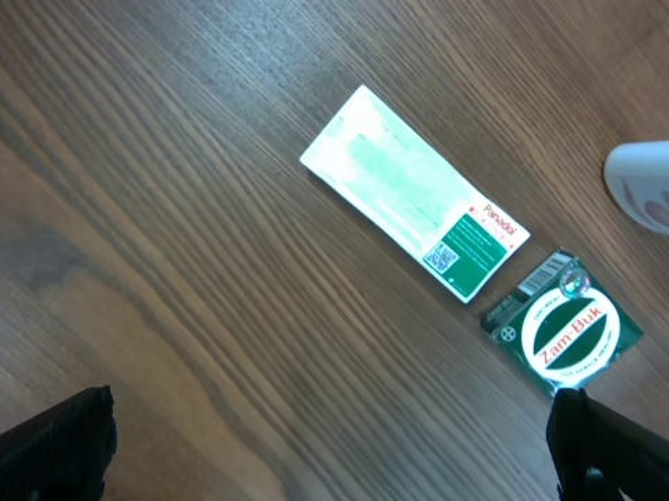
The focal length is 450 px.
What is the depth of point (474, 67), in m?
0.25
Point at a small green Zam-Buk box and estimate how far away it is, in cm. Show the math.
Position in the image: (560, 326)
Endpoints: (521, 283), (600, 372)
Apparent span = sqrt((600 - 521)^2 + (372 - 283)^2) = 119 px
Real span: about 6.5 cm
Depth = focal length * real span / apparent span = 450 * 6.5 / 119 = 24.6 cm
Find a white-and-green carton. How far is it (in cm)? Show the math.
Position in the image: (368, 155)
Endpoints: (330, 121), (497, 269)
Apparent span = sqrt((497 - 330)^2 + (269 - 121)^2) = 223 px
Real span: about 11.8 cm
Depth = focal length * real span / apparent span = 450 * 11.8 / 223 = 23.8 cm
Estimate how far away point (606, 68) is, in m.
0.25
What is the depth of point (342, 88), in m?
0.25
